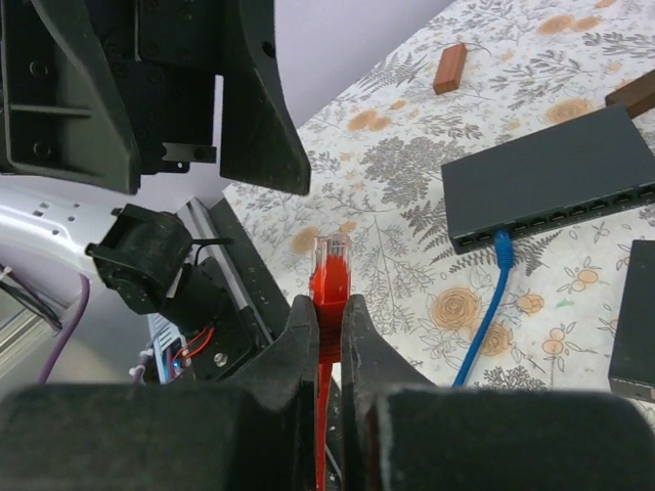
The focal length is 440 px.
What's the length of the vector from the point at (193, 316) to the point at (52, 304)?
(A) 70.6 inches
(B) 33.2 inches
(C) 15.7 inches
C
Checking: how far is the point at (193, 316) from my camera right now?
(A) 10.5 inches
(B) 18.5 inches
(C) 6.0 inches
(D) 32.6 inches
B
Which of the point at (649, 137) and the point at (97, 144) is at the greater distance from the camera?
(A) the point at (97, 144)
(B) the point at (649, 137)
B
